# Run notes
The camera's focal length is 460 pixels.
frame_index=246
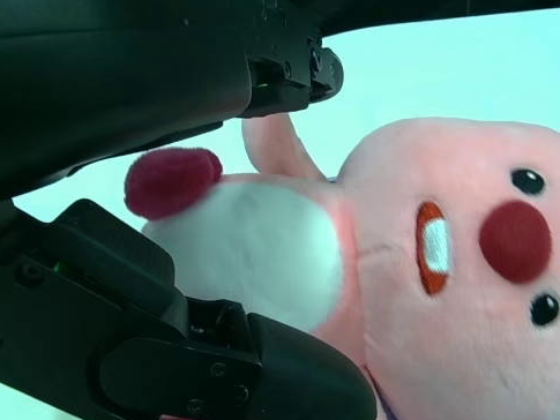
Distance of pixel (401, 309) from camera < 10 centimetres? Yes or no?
No

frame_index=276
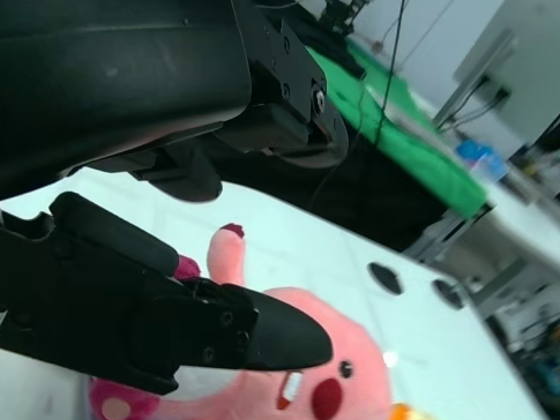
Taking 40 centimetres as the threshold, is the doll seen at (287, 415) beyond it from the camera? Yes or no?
No

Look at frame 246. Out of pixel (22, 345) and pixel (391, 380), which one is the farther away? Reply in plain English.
In terms of distance to the camera, between pixel (22, 345) and pixel (391, 380) the larger belongs to pixel (391, 380).

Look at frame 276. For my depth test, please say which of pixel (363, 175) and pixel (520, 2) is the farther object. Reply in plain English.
Of pixel (363, 175) and pixel (520, 2), the one farther from the camera is pixel (520, 2).

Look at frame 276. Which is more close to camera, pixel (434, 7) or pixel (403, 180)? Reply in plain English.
For pixel (434, 7) versus pixel (403, 180), closer to the camera is pixel (403, 180).

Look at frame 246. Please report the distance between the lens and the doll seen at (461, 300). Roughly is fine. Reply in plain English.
Seen from the camera, the doll seen at (461, 300) lies at a depth of 14 centimetres.

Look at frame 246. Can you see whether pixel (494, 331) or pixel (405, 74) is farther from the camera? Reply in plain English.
Of pixel (494, 331) and pixel (405, 74), the camera is farther from pixel (405, 74).

